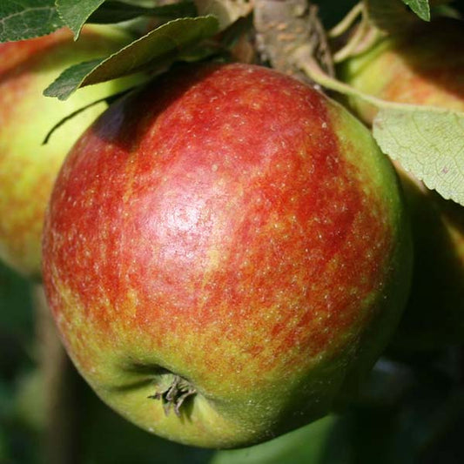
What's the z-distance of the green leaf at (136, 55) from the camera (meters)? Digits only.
0.277
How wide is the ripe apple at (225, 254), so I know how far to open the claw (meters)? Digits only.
0.074
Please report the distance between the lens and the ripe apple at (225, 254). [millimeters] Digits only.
261
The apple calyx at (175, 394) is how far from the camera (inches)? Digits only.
11.1
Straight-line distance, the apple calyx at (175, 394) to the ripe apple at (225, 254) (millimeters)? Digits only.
38
